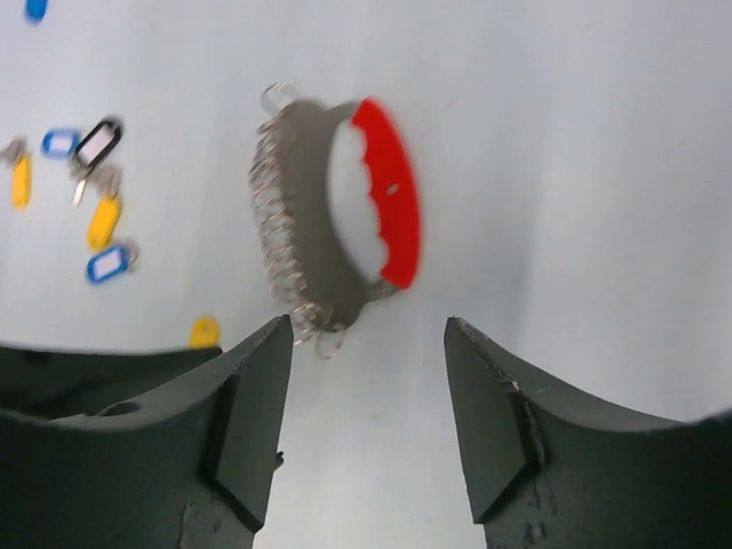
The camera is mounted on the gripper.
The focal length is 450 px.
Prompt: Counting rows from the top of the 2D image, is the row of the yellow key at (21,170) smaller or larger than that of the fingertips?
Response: smaller

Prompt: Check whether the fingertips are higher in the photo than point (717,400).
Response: yes

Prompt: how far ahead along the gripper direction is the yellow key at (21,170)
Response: about 24.0 centimeters

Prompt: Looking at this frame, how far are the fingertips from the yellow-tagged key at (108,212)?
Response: about 29.2 centimeters

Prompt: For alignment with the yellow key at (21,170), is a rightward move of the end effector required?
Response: no

